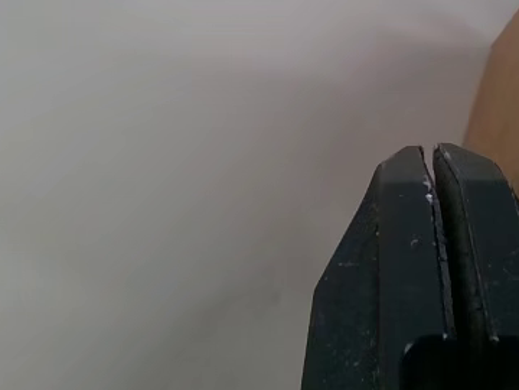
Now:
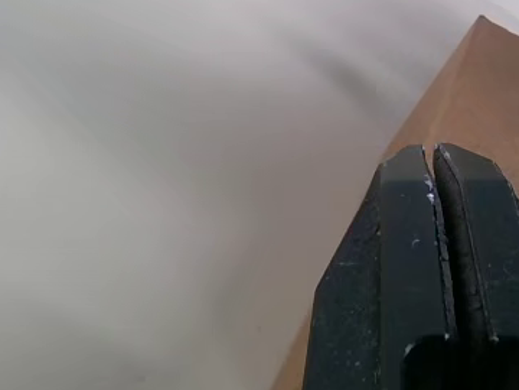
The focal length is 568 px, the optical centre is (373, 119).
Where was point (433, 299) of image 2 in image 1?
on the gripper
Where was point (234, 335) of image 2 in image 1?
hidden
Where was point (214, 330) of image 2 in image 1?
hidden
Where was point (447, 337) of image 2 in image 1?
on the gripper
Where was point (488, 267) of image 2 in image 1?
on the gripper
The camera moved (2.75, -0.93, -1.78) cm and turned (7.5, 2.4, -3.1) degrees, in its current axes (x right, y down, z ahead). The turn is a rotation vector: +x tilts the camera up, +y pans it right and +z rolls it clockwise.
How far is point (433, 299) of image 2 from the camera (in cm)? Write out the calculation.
Same point in image 1: it moves with the camera, so can't triangulate
Depth by eye ~ 6.0 cm
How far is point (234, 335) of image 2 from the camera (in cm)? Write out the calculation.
Same point in image 1: hidden, so can't triangulate
Depth by eye ~ 12.9 cm
